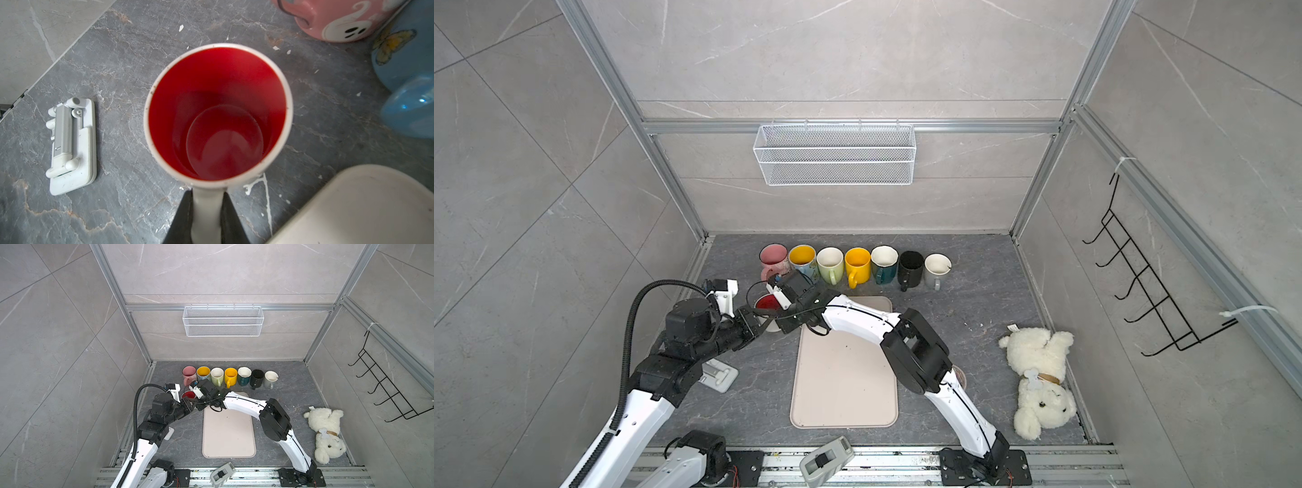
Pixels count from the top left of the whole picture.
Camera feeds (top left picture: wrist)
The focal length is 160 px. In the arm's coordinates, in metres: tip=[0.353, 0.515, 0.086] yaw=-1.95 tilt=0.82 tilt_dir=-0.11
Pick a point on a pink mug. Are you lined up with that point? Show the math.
Pink mug: pixel (336, 0)
Spot straight below the gripper: (206, 198)
Offset right in the image ≈ 0.099 m
Offset up in the image ≈ 0.128 m
Image right, in the arm's axes = (cos(yaw), sin(yaw)) = (cos(-1.95), sin(-1.95)) = (-0.370, -0.929)
Image up, in the arm's axes = (-sin(yaw), cos(yaw)) = (0.929, -0.370)
Move = offset right × image right + offset up × image up = 0.099 × (-0.370, -0.929) + 0.128 × (0.929, -0.370) = (0.082, -0.139) m
Target = tip + move = (0.353, 0.515) + (0.082, -0.139) = (0.435, 0.376) m
Length of the move = √(0.082² + (-0.139)²) = 0.161 m
Lined up (within 0.02 m)? 0.161 ≥ 0.02, so no
